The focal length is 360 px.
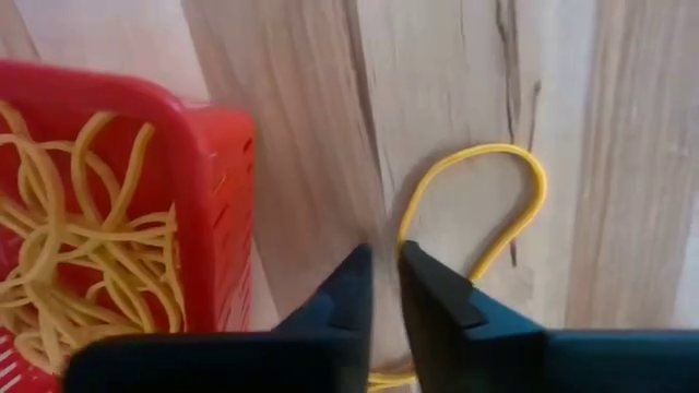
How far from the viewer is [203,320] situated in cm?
7.0

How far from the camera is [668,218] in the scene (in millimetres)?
102

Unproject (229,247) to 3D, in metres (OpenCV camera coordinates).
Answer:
(-0.029, 0.011, 0.080)

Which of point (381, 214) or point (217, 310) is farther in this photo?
point (381, 214)

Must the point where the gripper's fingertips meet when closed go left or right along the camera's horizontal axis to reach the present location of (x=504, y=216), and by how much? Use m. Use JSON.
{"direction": "right", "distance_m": 0.033}

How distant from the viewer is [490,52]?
88 millimetres

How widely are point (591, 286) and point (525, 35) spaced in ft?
0.27

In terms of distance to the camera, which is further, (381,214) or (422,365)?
(381,214)

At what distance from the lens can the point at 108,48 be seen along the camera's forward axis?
3.71 inches

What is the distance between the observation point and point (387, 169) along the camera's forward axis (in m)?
0.10

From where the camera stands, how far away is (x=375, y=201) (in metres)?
0.11

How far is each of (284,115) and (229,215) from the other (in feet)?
0.11

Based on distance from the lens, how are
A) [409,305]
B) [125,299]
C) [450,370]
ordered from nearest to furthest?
[450,370]
[409,305]
[125,299]

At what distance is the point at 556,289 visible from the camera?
0.11m

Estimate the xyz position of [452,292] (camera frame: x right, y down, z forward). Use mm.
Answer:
(19, 19, 72)

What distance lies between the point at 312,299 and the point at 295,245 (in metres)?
0.05

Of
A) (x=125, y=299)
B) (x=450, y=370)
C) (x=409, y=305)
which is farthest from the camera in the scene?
(x=125, y=299)

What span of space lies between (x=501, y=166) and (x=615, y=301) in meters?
0.06

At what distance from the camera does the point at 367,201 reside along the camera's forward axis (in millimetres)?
107

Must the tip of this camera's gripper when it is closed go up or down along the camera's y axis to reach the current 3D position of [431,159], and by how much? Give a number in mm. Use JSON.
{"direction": "up", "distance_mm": 29}

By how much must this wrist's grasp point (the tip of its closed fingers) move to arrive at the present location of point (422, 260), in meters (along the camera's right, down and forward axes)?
(0.006, -0.003, -0.020)

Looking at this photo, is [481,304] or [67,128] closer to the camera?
[481,304]

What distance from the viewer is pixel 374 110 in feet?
0.32

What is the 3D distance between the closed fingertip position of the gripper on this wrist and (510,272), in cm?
3.9

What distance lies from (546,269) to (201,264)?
0.10 m

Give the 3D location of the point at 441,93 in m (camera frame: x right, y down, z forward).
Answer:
(0.022, -0.027, 0.093)

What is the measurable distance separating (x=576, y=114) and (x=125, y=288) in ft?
0.46
